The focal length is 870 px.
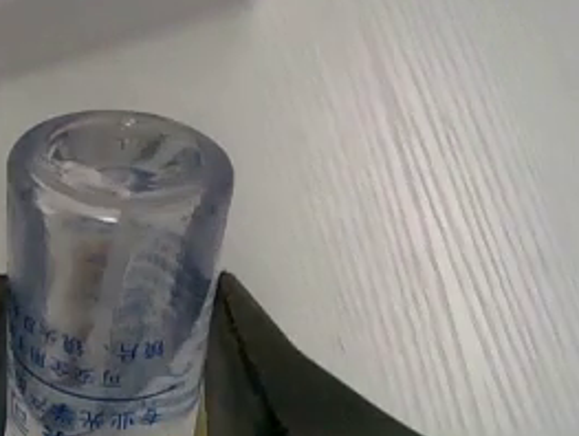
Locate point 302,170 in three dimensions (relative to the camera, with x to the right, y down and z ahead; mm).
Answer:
(5, -21, 381)

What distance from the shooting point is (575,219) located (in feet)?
1.238

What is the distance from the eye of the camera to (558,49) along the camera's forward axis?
1.260 ft

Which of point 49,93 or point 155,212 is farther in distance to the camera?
point 49,93

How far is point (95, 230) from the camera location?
0.115 metres

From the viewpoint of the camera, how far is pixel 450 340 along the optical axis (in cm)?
37.3

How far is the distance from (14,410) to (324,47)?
276 mm

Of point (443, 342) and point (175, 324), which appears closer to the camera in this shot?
point (175, 324)

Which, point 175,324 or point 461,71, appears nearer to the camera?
point 175,324

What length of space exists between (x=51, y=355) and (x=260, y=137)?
26.3 cm

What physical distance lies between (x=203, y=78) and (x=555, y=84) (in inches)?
5.87

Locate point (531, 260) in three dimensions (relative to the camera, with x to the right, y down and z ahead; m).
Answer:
(0.098, 0.017, 0.376)

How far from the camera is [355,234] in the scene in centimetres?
37.8

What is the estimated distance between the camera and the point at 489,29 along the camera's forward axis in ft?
1.264

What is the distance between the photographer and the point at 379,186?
38.0 centimetres

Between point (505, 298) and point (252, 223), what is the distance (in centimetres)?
10.9

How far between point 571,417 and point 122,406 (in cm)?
28.0

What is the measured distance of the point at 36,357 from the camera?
12.8cm

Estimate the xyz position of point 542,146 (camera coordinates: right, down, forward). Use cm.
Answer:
(10.4, -3.0, 38.0)

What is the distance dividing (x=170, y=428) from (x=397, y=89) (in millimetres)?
268

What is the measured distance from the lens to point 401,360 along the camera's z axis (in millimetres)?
373
